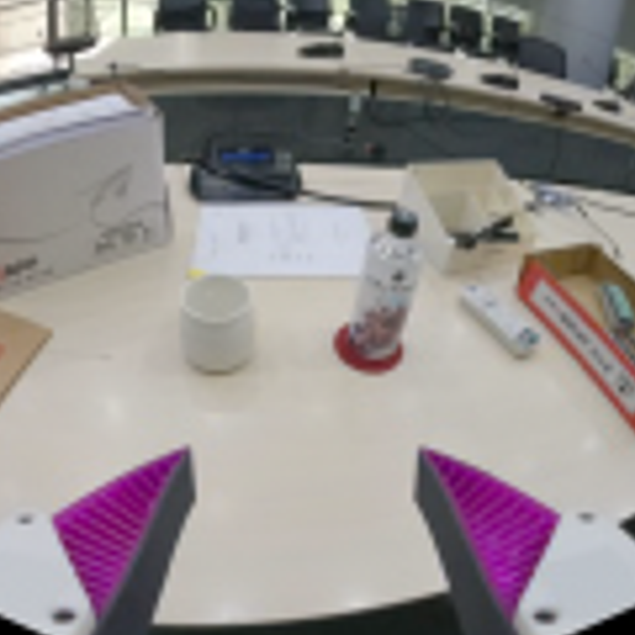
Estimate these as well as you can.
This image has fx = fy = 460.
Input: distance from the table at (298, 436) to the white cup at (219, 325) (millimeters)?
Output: 146
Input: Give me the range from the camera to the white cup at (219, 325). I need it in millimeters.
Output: 483
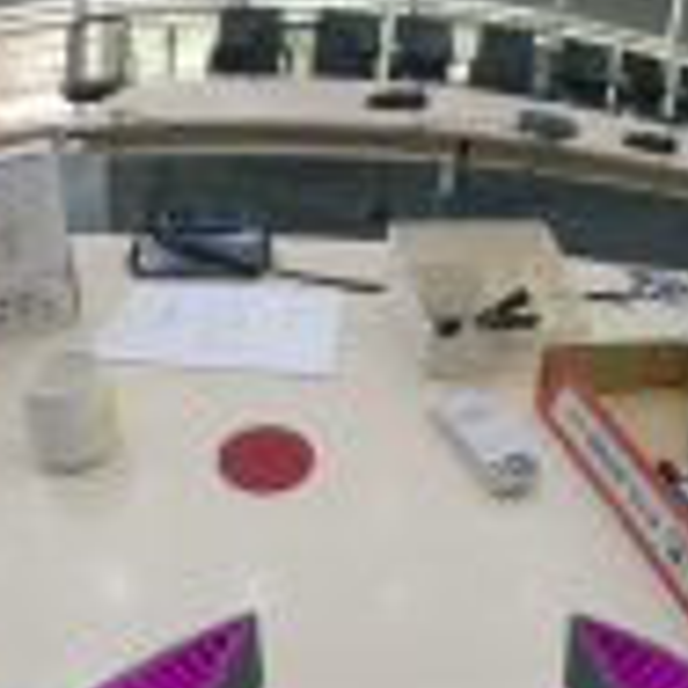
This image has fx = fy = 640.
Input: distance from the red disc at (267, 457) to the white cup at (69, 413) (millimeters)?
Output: 188
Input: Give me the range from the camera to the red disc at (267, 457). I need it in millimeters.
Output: 588
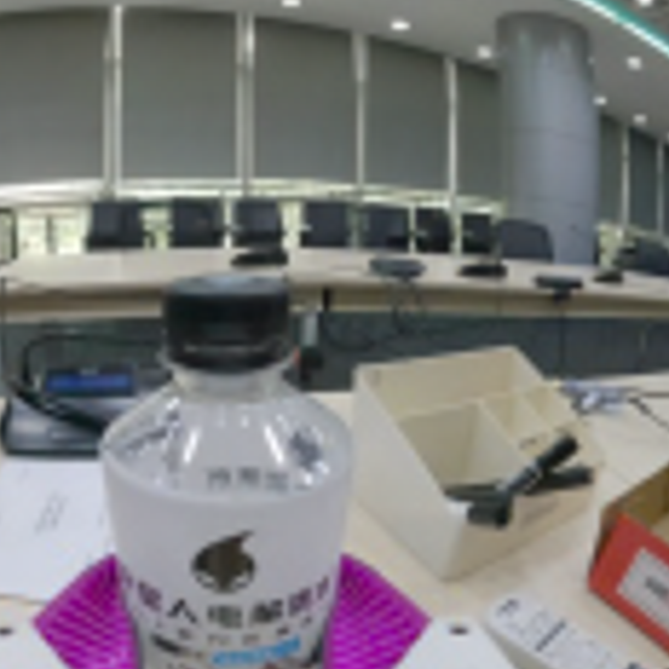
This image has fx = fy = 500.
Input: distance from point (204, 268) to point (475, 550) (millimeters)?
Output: 1669
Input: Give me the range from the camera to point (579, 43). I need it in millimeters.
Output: 3664
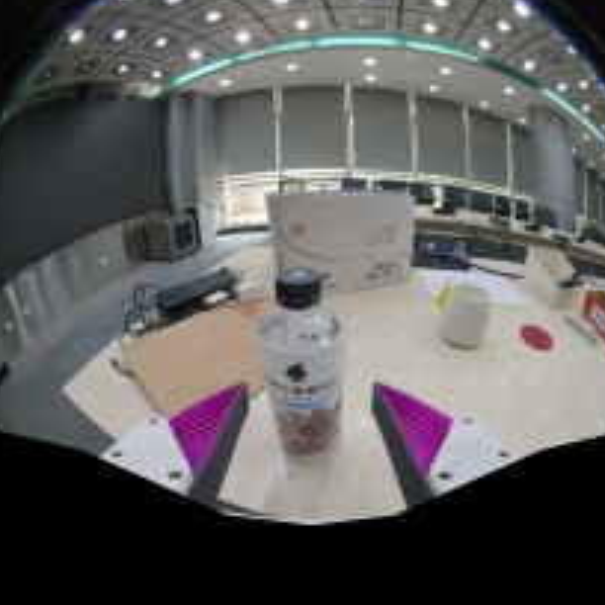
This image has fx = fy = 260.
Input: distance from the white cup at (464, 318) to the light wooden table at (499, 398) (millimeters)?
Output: 144
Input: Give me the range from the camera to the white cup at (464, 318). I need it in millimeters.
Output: 350
